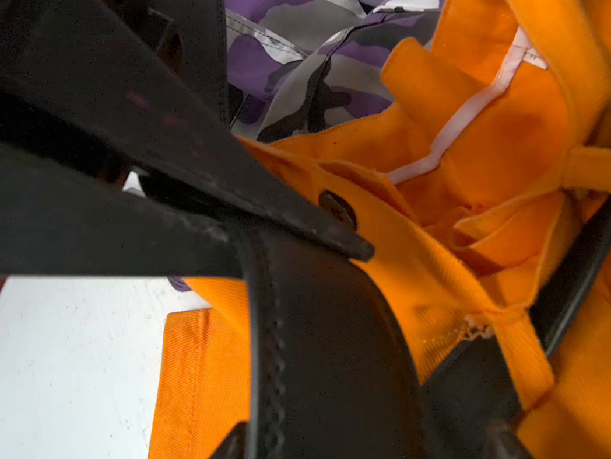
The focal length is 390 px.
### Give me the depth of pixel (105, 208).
7.5 centimetres.

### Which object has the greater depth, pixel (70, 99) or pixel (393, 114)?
Pixel (393, 114).

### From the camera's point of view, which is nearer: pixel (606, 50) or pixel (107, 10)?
Pixel (107, 10).

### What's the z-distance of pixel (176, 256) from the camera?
8.0 centimetres.

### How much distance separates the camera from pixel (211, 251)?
8.2 centimetres.

